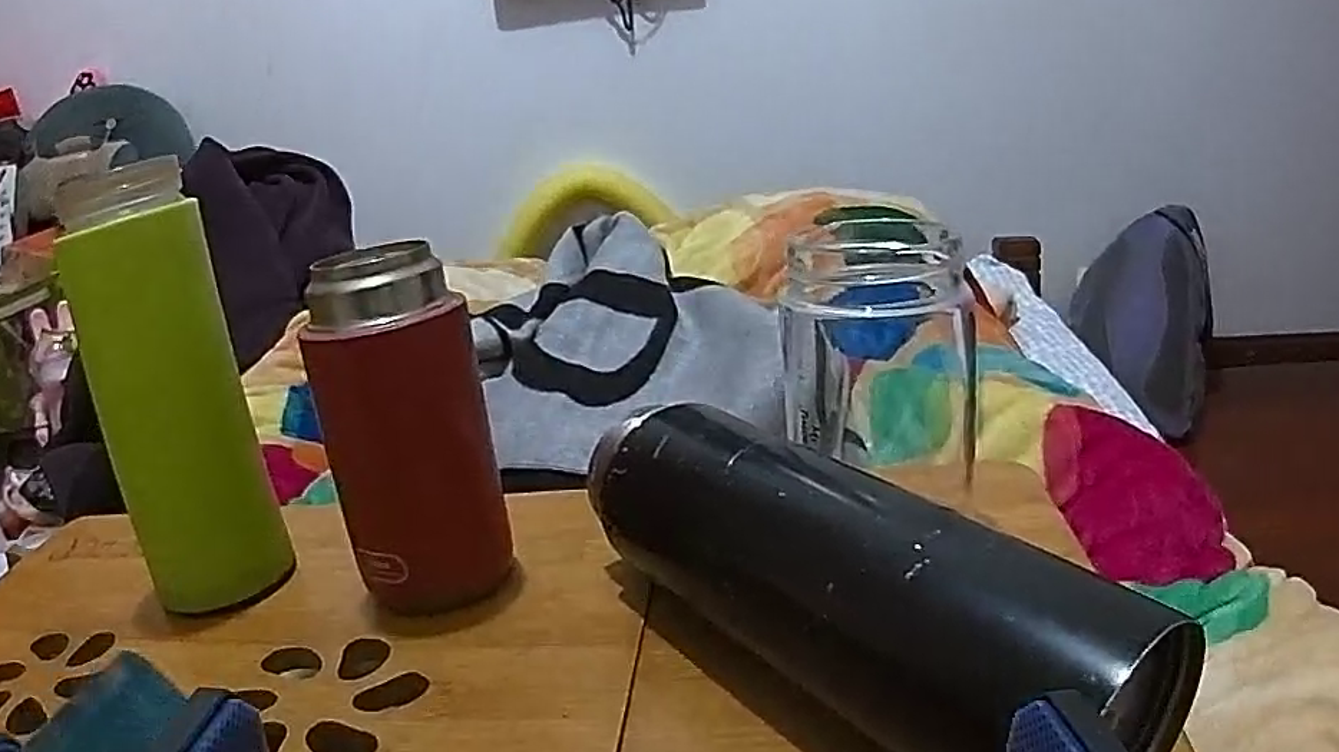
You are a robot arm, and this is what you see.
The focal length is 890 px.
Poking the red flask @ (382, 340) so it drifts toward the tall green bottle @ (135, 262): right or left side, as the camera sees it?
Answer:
right
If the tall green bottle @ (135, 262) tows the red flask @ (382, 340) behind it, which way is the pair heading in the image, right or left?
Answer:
left
